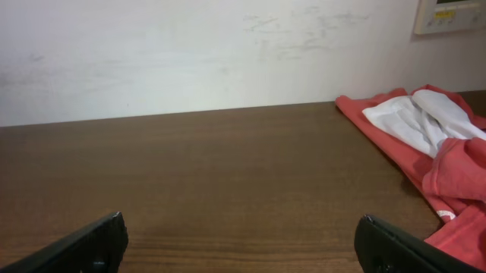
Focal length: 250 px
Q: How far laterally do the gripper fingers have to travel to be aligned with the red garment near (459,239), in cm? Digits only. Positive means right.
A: 23.0
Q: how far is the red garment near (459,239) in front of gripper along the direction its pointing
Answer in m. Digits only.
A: 0.119
